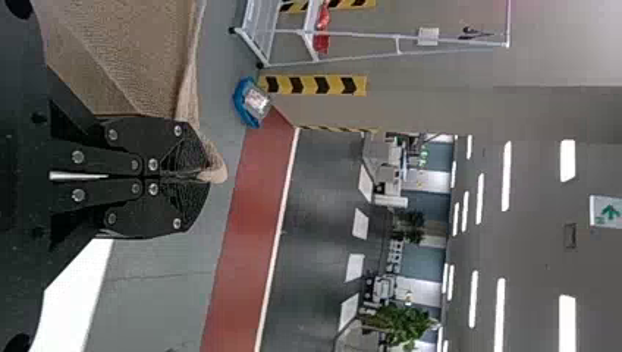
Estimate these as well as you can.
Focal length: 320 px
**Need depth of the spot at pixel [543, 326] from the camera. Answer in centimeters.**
357.3 centimeters

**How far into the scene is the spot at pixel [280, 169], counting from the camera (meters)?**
2.915 meters

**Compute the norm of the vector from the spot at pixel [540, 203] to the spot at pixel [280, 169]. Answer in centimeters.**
344.0 centimeters

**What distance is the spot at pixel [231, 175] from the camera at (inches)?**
84.3 inches

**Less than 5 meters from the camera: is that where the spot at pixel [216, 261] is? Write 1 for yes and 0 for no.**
1

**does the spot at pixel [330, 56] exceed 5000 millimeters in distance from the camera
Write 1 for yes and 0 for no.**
0

